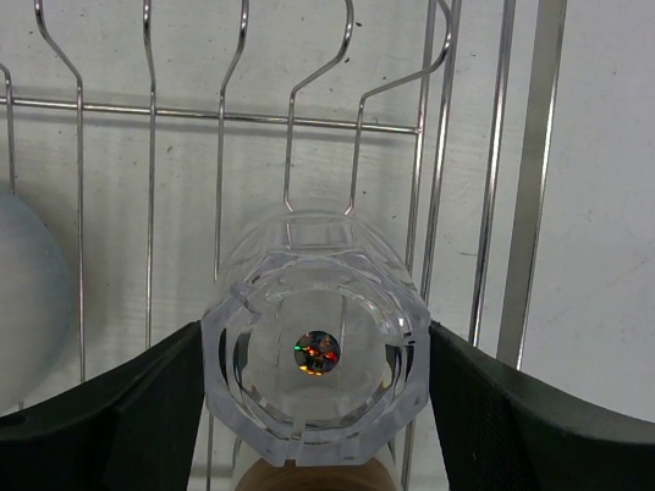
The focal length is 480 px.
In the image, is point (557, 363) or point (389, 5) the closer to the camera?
point (389, 5)

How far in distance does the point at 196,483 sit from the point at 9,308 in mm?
140

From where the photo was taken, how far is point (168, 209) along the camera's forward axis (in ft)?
0.777

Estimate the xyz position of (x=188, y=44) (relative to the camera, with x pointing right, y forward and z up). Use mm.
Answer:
(-66, 228, 95)

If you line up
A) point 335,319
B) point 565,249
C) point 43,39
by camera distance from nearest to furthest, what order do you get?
point 335,319, point 43,39, point 565,249

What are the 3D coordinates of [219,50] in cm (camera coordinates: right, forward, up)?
(-5.2, 23.0, 9.2)

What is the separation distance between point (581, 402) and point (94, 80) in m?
0.237

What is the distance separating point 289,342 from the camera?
0.433 ft

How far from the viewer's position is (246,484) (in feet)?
0.552

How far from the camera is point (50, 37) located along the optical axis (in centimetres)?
22.4

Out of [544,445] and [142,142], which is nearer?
[544,445]

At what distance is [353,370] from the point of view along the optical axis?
134 millimetres

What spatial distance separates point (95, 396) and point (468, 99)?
215 mm

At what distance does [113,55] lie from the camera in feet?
0.744

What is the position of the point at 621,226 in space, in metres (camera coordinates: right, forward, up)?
(0.154, 0.253, 0.010)

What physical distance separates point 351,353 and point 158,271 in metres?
0.142

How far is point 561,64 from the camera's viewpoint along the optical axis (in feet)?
0.795

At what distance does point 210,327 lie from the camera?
0.422 ft

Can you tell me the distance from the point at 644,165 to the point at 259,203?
0.650 feet

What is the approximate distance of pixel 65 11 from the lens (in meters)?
0.223

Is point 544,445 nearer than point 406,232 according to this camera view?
Yes

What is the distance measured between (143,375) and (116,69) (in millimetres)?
183

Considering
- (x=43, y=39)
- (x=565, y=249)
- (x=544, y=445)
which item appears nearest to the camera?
(x=544, y=445)
